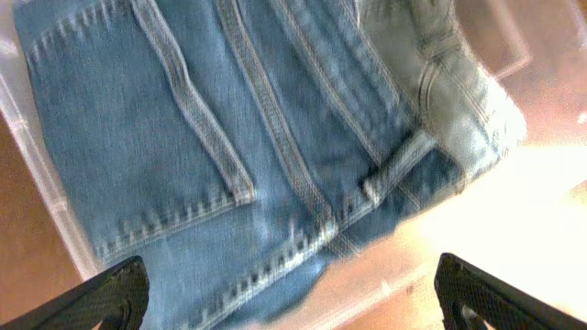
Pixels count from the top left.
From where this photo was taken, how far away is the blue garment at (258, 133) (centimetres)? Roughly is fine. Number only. 19
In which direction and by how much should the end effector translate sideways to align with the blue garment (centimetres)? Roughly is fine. left 2
